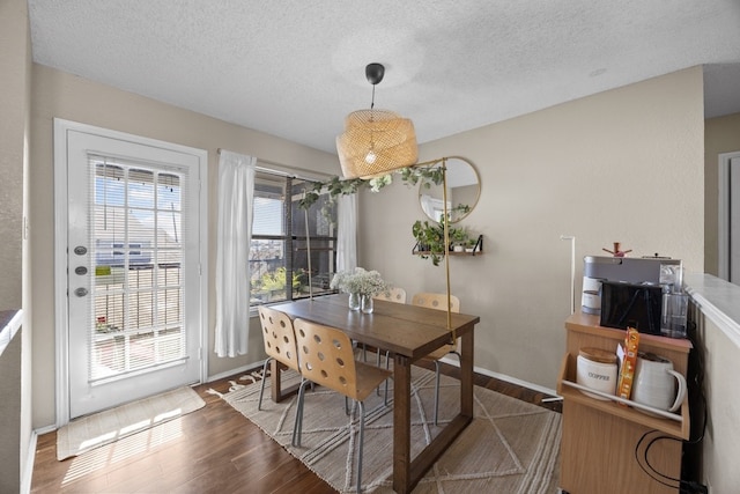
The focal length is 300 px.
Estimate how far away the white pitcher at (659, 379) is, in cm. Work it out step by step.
Edges: (659, 356), (659, 410)
True size ≈ 21.0 cm
Size in pixels = 410 - 356 = 54 px
Depth = focal length · true size / size in pixels = 300 · 21.0 / 54 = 116.7 cm
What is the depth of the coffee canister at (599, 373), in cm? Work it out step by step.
Edges: (596, 348), (597, 399)
True size ≈ 22.0 cm
Size in pixels = √((597 - 596)² + (399 - 348)²) = 51 px
Depth = focal length · true size / size in pixels = 300 · 22.0 / 51 = 129.4 cm
